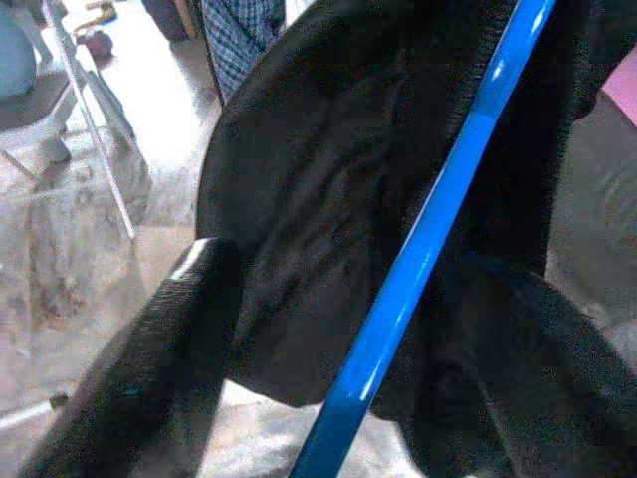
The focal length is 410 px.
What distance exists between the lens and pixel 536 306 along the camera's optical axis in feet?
0.235

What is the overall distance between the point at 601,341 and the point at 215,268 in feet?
0.226

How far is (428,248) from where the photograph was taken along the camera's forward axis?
0.313ft

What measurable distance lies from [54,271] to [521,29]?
4.388ft

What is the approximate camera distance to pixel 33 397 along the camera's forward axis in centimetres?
91.3

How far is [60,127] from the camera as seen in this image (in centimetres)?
99.6

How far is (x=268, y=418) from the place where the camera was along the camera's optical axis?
842 mm

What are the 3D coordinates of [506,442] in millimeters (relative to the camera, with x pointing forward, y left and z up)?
(73, -34, -37)

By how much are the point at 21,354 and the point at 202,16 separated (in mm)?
908

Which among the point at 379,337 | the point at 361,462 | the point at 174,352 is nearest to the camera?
the point at 174,352

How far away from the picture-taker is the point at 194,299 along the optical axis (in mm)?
69

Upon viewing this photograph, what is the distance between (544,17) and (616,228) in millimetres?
861

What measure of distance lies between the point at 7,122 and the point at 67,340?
0.545m

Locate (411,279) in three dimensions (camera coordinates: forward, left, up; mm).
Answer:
(93, -21, -9)

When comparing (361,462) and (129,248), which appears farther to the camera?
(129,248)

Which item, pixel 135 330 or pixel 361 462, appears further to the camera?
pixel 361 462

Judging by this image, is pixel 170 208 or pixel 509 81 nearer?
pixel 509 81

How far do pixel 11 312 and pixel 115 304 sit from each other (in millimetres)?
289

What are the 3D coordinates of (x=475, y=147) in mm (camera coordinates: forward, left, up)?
(102, -39, 23)

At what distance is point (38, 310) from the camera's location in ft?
3.503

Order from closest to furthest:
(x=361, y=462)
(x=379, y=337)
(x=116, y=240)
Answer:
(x=379, y=337), (x=361, y=462), (x=116, y=240)

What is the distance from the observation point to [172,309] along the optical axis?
66 mm

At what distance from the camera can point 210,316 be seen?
0.234 feet
